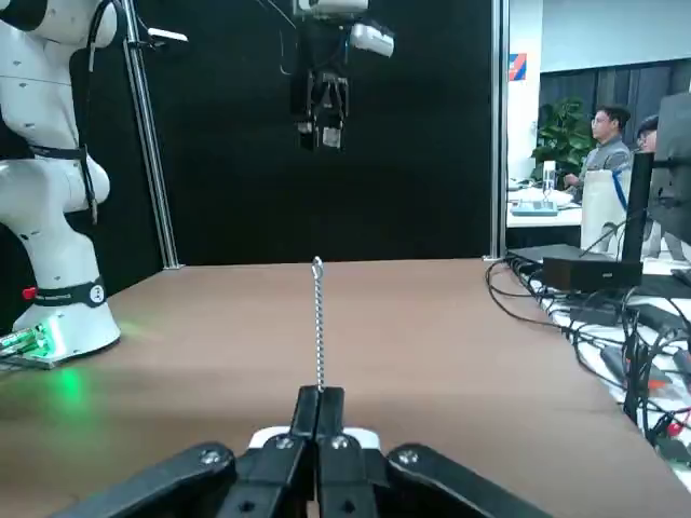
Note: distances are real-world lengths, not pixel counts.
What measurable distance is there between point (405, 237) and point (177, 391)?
87.1cm

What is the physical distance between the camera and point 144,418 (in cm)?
62.0

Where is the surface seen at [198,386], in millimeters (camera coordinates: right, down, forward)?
(-250, 212, 699)

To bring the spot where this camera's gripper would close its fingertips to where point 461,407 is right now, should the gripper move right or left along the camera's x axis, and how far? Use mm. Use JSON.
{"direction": "right", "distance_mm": 173}

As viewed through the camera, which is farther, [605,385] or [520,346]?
[520,346]

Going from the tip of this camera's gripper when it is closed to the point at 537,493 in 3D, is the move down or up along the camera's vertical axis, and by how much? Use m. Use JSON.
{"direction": "down", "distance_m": 0.196}

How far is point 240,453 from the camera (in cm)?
53.3

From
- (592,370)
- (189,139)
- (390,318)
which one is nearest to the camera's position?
(592,370)

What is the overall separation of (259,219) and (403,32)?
2.388 feet

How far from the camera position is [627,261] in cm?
94.8

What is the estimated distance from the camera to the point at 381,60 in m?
1.237

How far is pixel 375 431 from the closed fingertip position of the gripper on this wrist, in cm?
44.4

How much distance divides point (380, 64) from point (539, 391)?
1.013 metres

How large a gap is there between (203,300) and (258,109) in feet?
2.061

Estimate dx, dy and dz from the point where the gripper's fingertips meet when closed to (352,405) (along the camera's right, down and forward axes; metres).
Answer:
(0.017, 0.160, 0.465)

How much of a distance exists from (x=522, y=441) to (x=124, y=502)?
21.37 inches

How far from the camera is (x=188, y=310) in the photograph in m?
1.064

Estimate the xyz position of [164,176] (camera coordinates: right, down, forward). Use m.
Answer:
(-0.622, -0.288, 1.420)

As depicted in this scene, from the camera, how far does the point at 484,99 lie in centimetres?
122.8

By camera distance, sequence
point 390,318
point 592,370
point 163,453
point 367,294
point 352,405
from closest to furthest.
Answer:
point 163,453, point 352,405, point 592,370, point 390,318, point 367,294

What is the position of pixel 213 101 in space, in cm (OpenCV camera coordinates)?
(-42.9, -51.0, 133.5)

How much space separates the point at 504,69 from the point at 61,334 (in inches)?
50.68

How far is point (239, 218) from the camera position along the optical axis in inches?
56.21

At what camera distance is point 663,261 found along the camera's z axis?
3.897 ft

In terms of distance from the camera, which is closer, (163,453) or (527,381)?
(163,453)

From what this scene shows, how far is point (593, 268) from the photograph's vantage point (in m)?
0.934

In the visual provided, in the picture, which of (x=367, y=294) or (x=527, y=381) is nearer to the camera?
(x=527, y=381)
